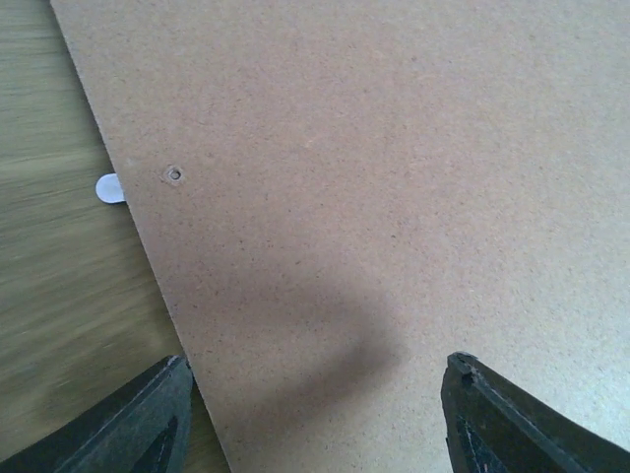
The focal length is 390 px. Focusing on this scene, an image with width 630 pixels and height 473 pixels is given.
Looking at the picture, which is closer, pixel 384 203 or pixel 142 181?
pixel 142 181

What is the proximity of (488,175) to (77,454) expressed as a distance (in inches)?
5.95

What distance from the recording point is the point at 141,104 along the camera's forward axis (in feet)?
0.34

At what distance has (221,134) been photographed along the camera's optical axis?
0.370ft

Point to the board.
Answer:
(393, 177)

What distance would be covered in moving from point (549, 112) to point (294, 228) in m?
0.13

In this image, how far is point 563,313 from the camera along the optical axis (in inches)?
5.72

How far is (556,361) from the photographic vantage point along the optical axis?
13.9 centimetres

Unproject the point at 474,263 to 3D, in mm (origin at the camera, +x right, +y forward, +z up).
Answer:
(58, 137, -8)

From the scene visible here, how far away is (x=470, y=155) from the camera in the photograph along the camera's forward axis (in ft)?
0.49

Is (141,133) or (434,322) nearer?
(141,133)

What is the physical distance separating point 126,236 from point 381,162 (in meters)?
0.09

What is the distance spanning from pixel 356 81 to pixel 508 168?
71 mm

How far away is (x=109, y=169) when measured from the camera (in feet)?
0.32

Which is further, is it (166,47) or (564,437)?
(166,47)

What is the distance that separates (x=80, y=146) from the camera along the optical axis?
0.309ft

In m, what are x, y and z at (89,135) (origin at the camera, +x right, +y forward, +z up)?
(-0.056, 0.096, 0.026)

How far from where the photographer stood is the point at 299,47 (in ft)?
0.42
